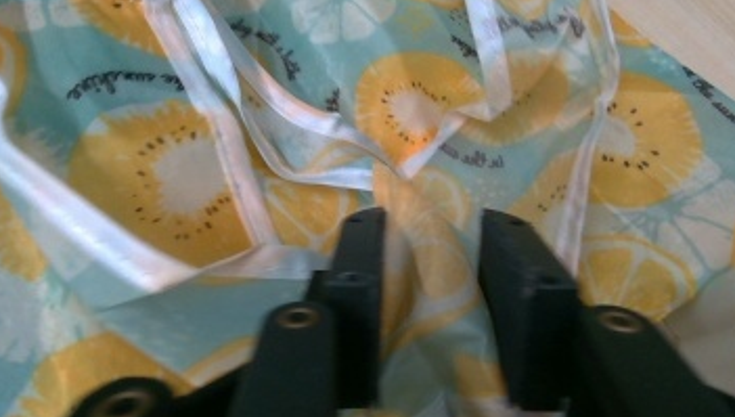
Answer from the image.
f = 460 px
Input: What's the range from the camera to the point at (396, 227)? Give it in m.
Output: 0.10
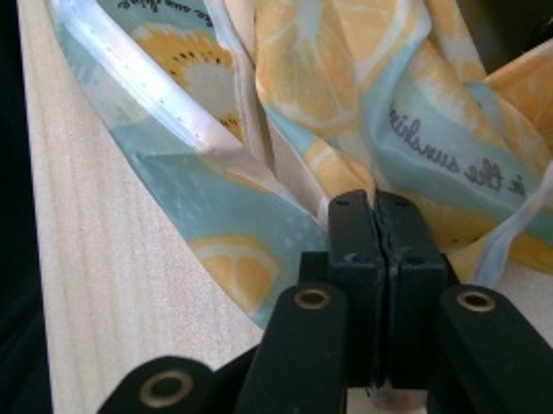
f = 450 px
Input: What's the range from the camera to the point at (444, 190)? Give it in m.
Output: 0.09
